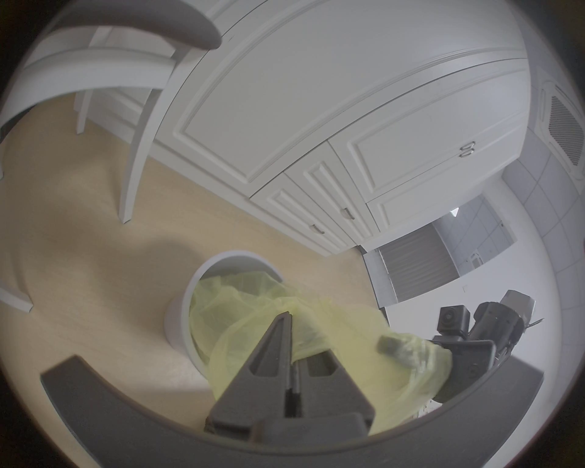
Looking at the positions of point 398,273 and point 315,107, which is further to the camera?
point 398,273

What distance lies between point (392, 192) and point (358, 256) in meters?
1.72

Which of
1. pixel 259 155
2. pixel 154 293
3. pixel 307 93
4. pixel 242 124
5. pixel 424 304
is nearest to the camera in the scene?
pixel 154 293

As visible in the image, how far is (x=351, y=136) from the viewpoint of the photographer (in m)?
0.43

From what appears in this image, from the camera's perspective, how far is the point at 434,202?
73.9cm

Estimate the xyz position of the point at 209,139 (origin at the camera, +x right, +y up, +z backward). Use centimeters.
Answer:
(-24.6, 28.3, -39.4)

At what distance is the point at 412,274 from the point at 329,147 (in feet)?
21.80

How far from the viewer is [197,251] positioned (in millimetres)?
431

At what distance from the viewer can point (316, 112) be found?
367 mm

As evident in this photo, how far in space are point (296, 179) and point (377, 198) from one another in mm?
410

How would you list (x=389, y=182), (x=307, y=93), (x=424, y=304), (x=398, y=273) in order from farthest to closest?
(x=398, y=273)
(x=424, y=304)
(x=389, y=182)
(x=307, y=93)

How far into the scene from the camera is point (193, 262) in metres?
0.40

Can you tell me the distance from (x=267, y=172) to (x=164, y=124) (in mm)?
364

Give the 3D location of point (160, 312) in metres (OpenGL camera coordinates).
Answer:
(-0.306, -0.180, -0.275)

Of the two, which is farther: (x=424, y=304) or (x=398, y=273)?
(x=398, y=273)

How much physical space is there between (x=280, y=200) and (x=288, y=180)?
108 mm

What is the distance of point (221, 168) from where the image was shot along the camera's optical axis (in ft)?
1.58

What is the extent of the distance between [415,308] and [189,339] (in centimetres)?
256.1

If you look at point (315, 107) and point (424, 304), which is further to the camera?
point (424, 304)

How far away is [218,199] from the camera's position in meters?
0.59

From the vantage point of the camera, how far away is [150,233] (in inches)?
13.06

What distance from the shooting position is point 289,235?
34.65 inches

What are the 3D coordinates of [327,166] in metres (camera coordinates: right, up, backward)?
(0.123, 0.239, -0.523)
